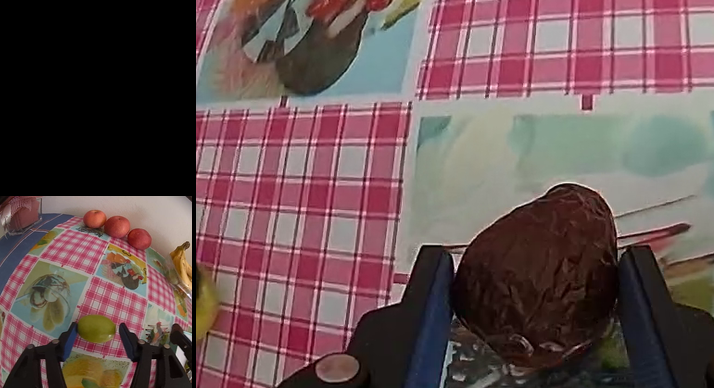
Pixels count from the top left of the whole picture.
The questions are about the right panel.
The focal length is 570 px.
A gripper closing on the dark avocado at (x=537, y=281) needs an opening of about 4 cm.
